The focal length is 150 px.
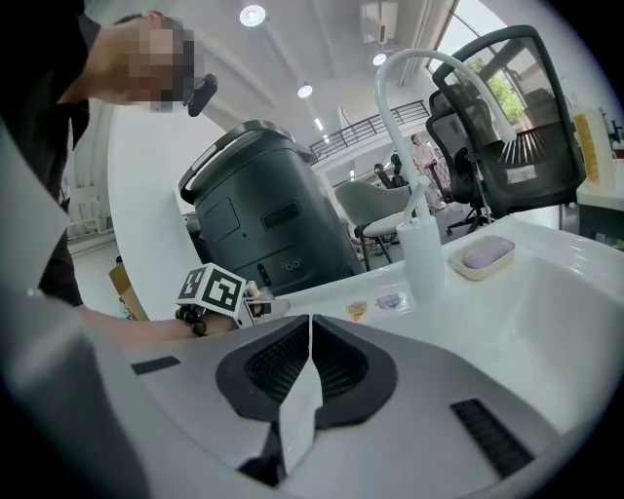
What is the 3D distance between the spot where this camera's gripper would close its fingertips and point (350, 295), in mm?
194

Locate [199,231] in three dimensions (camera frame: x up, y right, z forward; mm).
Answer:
(89, -670, 754)

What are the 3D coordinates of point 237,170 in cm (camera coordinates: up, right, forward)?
(25.5, -24.9, 43.1)

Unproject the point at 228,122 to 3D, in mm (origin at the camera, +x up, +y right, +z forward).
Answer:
(4561, -3057, 4033)

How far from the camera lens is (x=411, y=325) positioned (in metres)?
0.161

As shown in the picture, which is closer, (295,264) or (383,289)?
(383,289)

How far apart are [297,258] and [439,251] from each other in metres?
0.372

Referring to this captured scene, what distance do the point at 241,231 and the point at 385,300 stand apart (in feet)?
1.509

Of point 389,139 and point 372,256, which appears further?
point 389,139

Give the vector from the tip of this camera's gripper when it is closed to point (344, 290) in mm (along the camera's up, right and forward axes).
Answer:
(-39, 74, 186)

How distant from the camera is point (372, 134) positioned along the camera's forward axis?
14.438 feet

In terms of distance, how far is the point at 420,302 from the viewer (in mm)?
182

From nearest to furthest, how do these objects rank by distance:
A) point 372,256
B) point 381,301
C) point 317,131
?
1. point 381,301
2. point 372,256
3. point 317,131

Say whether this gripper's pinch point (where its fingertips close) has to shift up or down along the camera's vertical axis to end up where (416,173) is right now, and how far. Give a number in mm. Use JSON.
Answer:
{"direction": "up", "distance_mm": 139}

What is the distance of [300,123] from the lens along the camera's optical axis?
4.728 meters

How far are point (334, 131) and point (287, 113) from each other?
6.411 ft

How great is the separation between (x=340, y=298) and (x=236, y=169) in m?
0.500

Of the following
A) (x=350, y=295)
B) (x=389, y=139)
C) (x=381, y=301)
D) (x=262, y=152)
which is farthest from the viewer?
(x=389, y=139)

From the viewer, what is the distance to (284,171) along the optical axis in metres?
0.431

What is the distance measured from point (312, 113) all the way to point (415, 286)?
21.655ft

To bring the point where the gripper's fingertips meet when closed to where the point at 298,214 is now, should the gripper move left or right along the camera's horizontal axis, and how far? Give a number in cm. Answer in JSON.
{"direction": "left", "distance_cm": 3.3}

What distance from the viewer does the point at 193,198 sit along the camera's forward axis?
19.76 inches

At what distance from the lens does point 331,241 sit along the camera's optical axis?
1.562 ft

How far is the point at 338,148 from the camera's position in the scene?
5.024 metres

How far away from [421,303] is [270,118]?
22.189ft

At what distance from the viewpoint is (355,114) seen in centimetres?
431.4

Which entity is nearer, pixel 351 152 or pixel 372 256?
pixel 372 256
